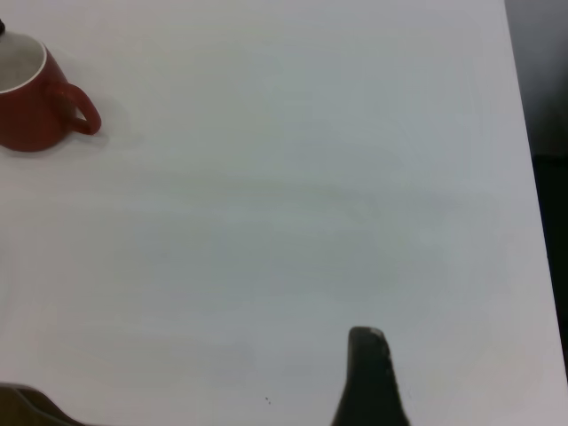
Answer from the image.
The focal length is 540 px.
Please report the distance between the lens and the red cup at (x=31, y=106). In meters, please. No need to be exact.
0.50
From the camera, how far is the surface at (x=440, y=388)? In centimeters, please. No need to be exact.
45
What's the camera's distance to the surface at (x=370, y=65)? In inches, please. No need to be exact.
24
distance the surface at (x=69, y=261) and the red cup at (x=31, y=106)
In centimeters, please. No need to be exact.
15
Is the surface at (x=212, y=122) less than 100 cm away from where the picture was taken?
yes
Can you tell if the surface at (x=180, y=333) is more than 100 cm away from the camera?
no
